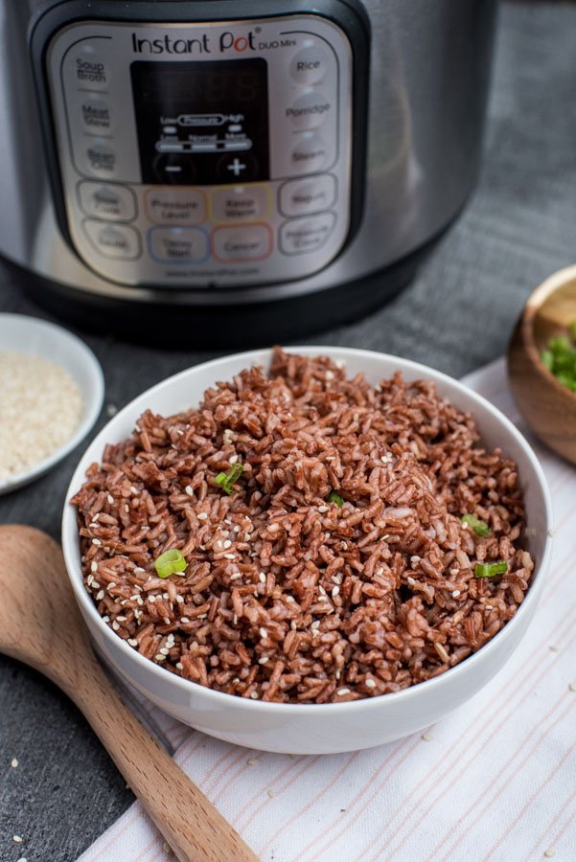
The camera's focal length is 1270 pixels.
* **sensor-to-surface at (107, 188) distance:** 21.7 inches.
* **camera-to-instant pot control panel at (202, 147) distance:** 21.0 inches.
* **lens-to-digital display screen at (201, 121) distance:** 20.8 inches.
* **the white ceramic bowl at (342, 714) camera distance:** 16.7 inches.
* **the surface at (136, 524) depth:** 19.0 inches.
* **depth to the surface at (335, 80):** 20.8 inches.
